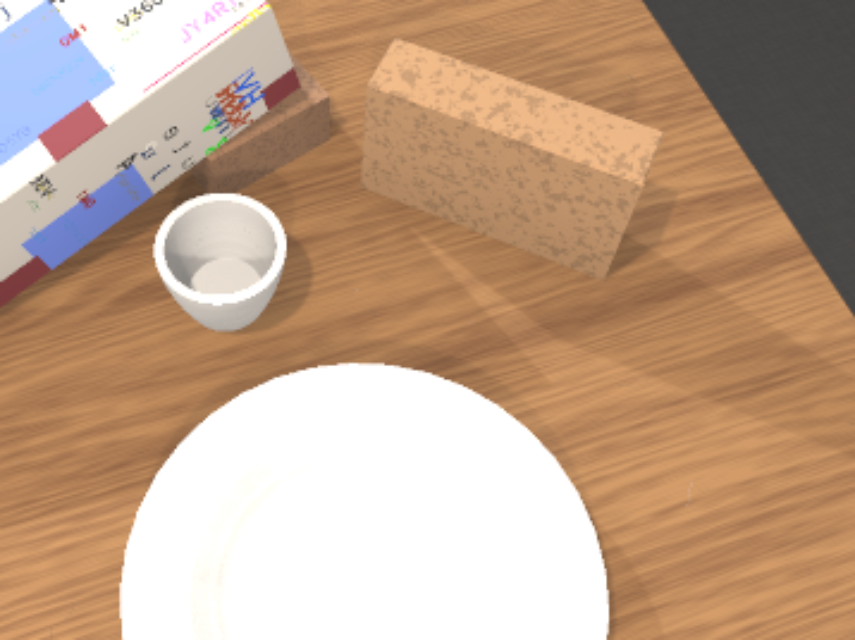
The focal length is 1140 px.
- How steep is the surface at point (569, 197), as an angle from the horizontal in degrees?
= 90
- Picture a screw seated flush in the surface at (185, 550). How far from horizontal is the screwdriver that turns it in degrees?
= 67
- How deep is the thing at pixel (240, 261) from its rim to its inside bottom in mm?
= 28
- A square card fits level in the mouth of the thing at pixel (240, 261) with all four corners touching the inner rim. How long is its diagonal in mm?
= 39
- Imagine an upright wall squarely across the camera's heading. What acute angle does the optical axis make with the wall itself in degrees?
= 30
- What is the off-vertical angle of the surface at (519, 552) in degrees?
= 63
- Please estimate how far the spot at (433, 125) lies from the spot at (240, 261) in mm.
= 87
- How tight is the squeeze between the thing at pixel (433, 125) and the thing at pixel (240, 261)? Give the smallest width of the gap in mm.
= 48
